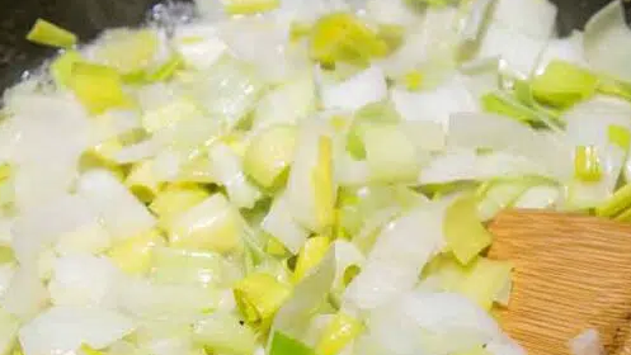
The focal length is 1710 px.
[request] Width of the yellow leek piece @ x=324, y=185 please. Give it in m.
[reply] 0.007
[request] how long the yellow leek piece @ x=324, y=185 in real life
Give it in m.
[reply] 0.026
